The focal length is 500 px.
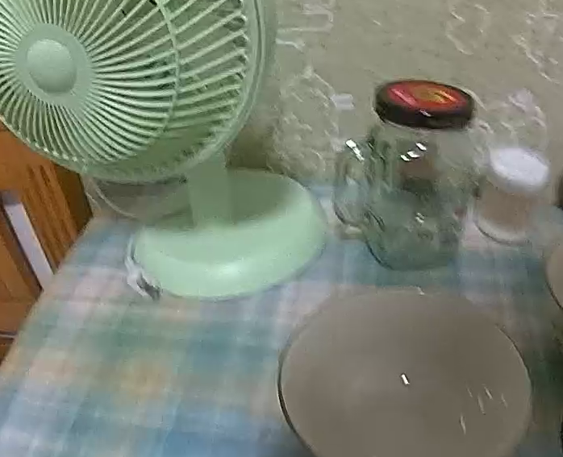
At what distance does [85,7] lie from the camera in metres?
0.22

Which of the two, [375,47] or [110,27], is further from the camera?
[375,47]

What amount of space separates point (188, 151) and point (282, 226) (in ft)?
0.46

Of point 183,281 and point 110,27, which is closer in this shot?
point 110,27

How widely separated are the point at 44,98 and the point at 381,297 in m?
0.23

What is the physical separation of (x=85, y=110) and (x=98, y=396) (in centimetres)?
19.0

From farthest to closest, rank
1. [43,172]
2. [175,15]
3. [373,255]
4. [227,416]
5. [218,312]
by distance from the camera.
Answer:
[43,172] > [373,255] > [218,312] > [227,416] > [175,15]

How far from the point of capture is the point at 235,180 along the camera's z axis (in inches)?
19.11

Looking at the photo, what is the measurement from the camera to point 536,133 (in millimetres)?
438

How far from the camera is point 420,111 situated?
1.040 feet

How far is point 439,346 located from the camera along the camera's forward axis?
26.4cm

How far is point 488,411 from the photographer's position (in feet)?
0.77

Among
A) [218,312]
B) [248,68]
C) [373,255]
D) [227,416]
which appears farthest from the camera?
[373,255]

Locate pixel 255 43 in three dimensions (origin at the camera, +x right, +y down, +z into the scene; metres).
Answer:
(-0.015, -0.096, 0.243)

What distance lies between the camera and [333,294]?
37.8 cm

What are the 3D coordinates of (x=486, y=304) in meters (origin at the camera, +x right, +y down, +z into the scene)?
(0.159, 0.055, 0.358)

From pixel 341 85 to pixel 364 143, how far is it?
120mm

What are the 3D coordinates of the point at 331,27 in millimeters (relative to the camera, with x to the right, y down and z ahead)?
(39, -186, 425)

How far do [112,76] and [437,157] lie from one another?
0.22 m

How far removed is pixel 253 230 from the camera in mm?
418

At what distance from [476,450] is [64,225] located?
1.685 feet

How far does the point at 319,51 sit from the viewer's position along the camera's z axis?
0.44 m
